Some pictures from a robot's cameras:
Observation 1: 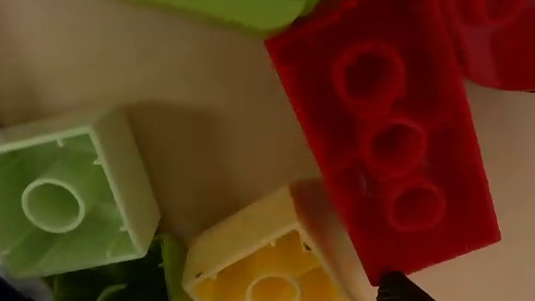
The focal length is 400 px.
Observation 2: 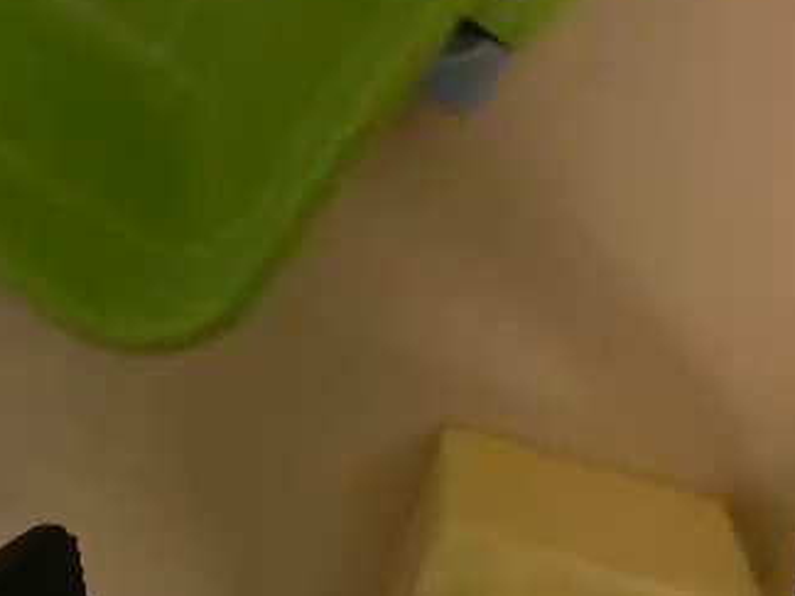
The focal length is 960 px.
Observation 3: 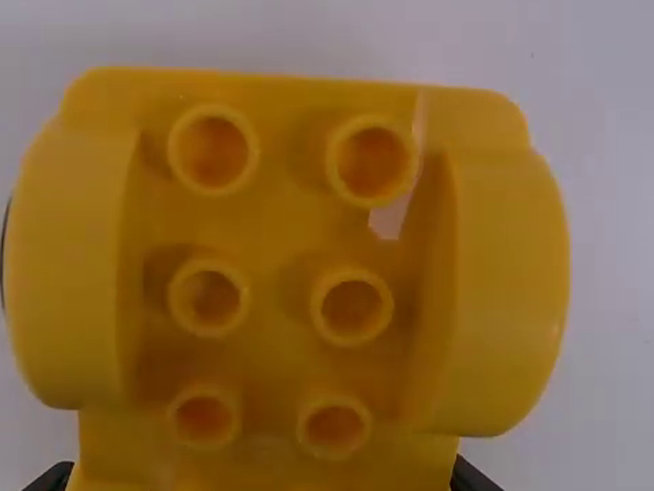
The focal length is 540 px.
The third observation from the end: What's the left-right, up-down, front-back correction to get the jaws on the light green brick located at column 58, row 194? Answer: left 2.0in / up 0.8in / forward 0.5in
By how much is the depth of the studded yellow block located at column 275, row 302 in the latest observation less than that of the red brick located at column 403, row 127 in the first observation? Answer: 0.8in
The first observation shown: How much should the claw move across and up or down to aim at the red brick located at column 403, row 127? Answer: right 1.2in / up 1.5in
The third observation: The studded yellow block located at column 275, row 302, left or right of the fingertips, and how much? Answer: right 0.1in
